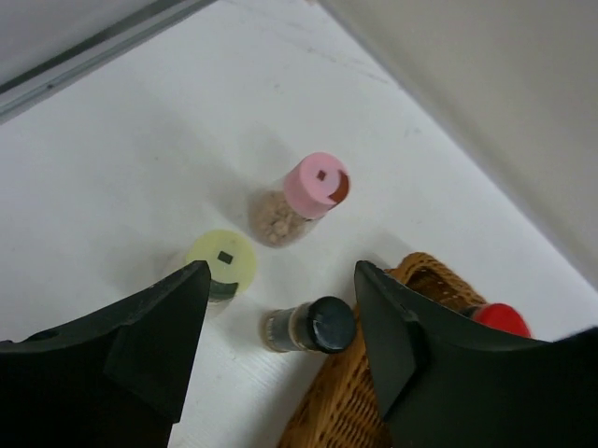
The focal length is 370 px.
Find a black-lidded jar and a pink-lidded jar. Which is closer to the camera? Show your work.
Black-lidded jar: at (320, 326), depth ≈ 25.7 cm
Pink-lidded jar: at (285, 210), depth ≈ 31.8 cm
Depths: 25.7 < 31.8
Answer: black-lidded jar
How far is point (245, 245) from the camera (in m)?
0.25
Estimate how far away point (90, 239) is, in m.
0.31
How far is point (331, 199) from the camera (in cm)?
29.1
